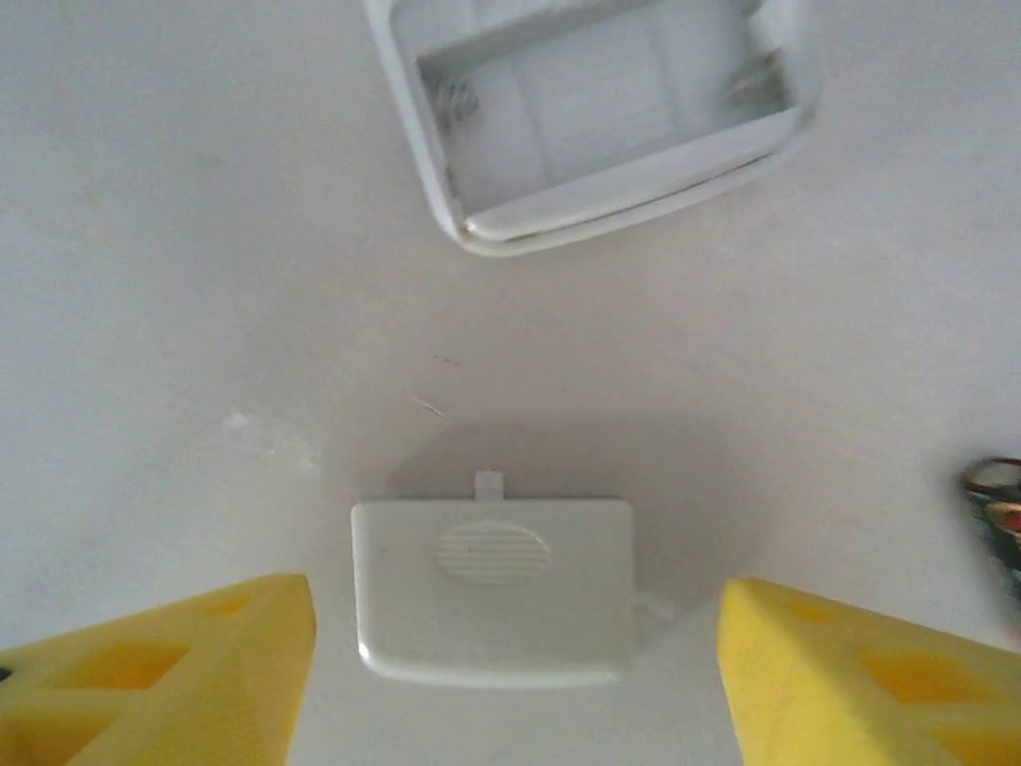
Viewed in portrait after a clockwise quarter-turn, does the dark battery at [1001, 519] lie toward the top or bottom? bottom
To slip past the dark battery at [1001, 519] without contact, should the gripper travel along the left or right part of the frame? left
